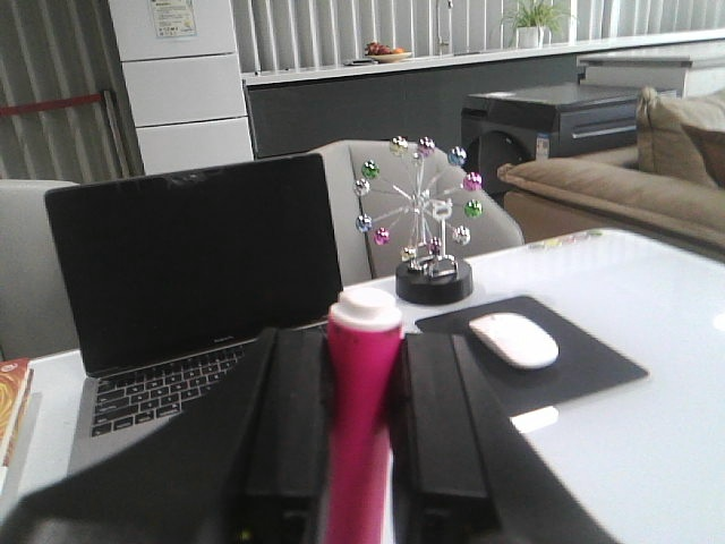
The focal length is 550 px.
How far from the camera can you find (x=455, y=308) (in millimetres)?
712

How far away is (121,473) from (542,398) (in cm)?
50.8

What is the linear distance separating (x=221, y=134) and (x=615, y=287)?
2.585 meters

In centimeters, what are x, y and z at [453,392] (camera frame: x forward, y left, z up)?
(9.4, -1.5, -2.4)

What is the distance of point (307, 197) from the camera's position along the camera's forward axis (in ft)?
2.160

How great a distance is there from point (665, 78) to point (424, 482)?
2.499m

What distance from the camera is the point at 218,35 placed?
9.237 feet

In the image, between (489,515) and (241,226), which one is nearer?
(489,515)

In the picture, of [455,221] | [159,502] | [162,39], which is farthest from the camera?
[162,39]

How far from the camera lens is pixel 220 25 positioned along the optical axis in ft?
9.194

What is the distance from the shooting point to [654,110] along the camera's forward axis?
64.40 inches

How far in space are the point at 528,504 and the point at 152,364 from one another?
0.618 metres

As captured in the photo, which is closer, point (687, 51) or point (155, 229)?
point (155, 229)

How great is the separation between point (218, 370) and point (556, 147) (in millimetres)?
1549

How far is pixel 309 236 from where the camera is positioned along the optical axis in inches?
26.26

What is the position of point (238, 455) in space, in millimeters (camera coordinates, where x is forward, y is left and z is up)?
(74, 17, -28)

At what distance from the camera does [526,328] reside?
0.603m

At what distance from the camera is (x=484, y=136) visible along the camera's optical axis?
7.113 ft

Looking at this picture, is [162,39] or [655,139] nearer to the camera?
[655,139]

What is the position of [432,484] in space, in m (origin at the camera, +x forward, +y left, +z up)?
(0.073, -0.009, -0.031)

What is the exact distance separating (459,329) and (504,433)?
22.92 inches

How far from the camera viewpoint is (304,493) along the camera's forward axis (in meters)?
0.072

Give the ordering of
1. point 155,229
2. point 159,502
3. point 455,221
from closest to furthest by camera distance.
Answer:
1. point 159,502
2. point 155,229
3. point 455,221
